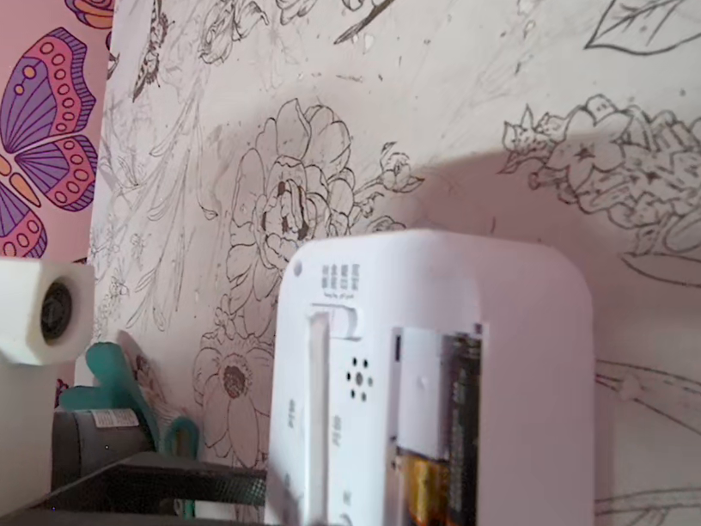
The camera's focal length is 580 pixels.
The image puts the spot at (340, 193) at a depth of 23.1 cm.
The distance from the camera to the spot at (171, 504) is 19.7 cm.
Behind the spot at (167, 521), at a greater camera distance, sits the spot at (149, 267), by 25.3 cm.
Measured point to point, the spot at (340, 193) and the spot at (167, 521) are 12.7 cm apart.
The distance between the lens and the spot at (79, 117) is 62.1 cm.
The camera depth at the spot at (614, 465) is 13.9 cm.
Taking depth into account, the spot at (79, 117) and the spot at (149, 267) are 31.1 cm apart.
